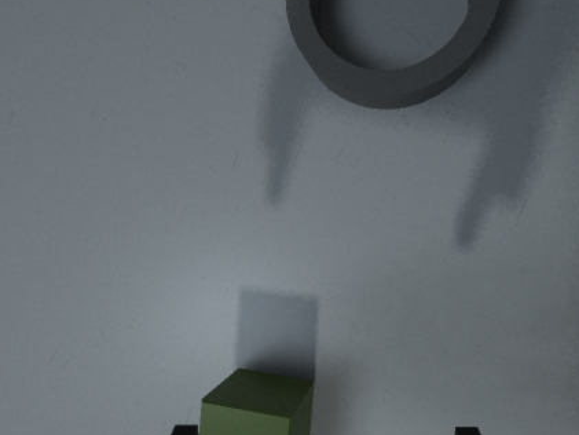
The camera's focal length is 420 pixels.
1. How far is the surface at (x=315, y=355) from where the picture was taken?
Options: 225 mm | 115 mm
225 mm
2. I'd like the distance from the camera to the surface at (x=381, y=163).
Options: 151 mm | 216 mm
216 mm
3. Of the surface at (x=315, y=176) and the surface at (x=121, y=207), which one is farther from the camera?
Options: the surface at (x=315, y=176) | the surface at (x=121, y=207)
the surface at (x=121, y=207)
